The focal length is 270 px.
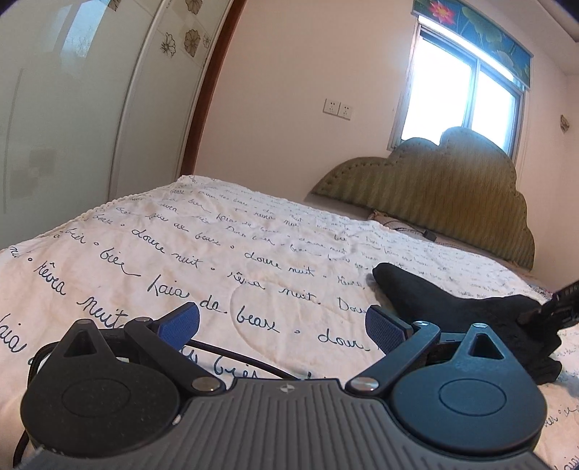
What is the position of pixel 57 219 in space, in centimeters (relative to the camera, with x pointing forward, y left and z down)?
(56.9, 65.7, -6.6)

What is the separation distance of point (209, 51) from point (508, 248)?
266.4 cm

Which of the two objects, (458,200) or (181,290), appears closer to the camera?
(181,290)

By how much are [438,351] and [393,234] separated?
0.807 m

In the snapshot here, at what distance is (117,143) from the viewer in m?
0.776

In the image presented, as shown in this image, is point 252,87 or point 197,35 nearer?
point 197,35

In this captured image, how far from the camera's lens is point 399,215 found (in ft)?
5.298

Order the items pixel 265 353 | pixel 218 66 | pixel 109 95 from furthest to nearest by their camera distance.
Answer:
pixel 218 66, pixel 109 95, pixel 265 353

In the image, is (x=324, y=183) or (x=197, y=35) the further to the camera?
(x=324, y=183)

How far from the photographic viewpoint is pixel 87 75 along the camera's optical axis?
48.4 centimetres

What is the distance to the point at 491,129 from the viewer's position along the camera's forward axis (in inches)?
59.33

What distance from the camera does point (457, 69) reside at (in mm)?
1392

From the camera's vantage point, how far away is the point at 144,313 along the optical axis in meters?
0.183

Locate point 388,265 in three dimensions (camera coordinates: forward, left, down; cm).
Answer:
(38.0, -15.3, 3.4)

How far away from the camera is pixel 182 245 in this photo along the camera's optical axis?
314mm

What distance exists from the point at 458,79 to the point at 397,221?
1259mm

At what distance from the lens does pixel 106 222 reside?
0.284 metres

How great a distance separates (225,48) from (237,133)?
1.966 ft

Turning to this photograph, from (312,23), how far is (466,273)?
168.5 centimetres

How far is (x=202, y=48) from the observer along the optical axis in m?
1.190

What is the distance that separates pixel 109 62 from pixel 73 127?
0.774 feet

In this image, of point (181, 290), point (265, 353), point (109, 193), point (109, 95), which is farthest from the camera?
point (109, 193)

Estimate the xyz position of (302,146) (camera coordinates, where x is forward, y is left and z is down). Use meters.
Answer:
(1.554, -0.105, -0.579)
